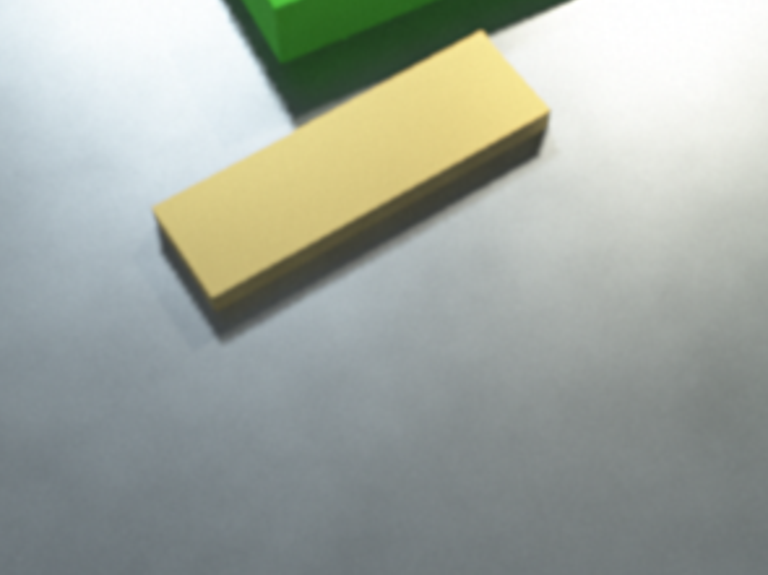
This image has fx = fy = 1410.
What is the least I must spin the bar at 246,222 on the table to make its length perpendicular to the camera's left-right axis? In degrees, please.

59

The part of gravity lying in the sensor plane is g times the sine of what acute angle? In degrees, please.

30

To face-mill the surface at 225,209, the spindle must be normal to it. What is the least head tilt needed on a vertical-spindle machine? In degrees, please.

0

